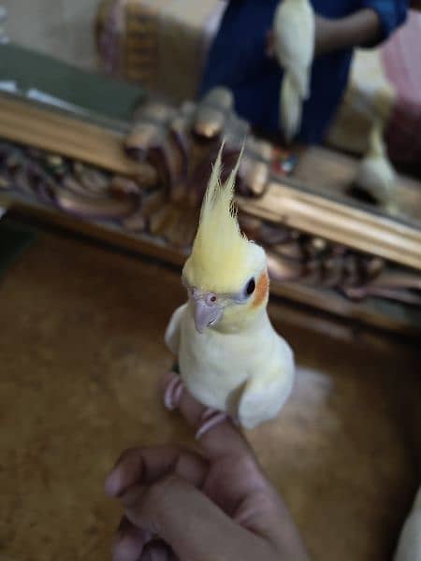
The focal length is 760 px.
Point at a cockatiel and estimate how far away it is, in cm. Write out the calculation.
Position in the image: (226, 323)
Edge pixels: (221, 149), (243, 426)
Size in the image = sqrt((243 - 221)**2 + (426 - 149)**2) = 278 px
True size ~ 11.0 cm
Depth = focal length * true size / size in the image = 760 * 11.0 / 278 = 30.1 cm
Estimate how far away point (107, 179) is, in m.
0.411
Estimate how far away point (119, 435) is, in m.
0.377
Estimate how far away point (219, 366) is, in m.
0.308
